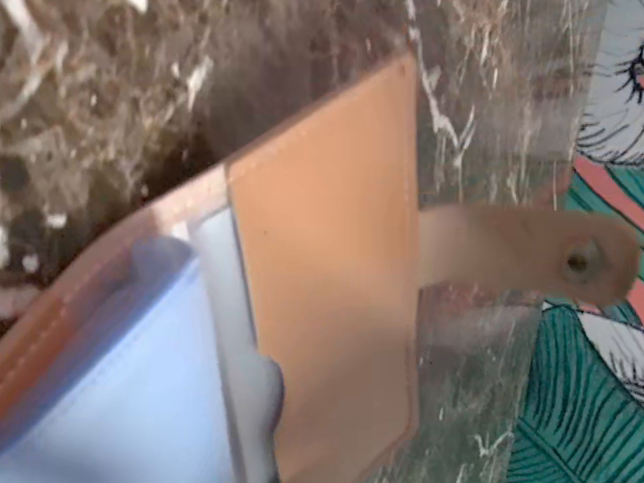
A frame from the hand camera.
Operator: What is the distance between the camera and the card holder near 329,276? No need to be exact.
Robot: About 17 cm.
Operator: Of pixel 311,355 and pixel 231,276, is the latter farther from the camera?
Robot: No.
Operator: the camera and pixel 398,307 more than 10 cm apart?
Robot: Yes.
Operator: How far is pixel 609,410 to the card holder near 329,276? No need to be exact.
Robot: About 64 cm.
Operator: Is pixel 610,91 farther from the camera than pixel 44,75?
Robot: Yes.
